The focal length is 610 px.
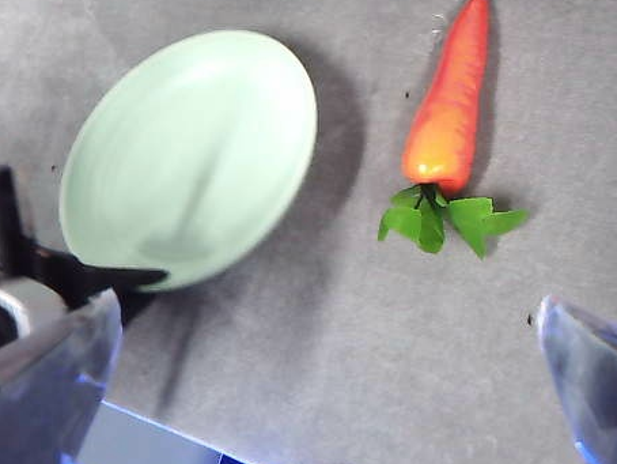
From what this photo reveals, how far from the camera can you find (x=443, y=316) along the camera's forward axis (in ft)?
1.192

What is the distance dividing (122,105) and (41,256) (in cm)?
14.9

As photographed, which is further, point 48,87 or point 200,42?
point 48,87

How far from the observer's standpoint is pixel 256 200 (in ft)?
1.369

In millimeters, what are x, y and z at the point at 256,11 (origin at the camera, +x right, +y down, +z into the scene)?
(-41, -172, 470)

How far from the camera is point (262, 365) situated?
400 mm

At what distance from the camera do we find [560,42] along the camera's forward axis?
37.2 cm

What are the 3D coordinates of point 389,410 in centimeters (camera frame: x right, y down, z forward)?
(4.7, 10.4, 36.4)

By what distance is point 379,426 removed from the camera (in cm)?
36.4

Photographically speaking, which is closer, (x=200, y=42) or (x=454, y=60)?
(x=454, y=60)

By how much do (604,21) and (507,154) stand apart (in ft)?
0.332

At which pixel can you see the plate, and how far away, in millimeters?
(195, 148), 449 millimeters

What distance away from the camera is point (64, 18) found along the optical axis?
55.3cm

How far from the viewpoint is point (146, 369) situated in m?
0.432

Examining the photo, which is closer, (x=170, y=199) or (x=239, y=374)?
(x=239, y=374)

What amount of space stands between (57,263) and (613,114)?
0.333 metres

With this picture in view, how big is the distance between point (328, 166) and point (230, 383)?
156 millimetres

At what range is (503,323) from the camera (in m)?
0.349
